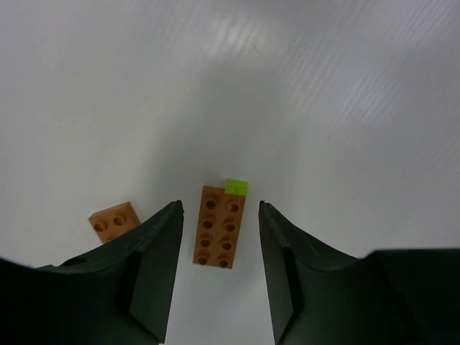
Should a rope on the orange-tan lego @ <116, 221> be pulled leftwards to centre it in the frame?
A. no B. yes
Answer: A. no
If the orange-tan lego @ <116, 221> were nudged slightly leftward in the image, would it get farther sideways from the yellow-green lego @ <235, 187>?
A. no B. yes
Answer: B. yes
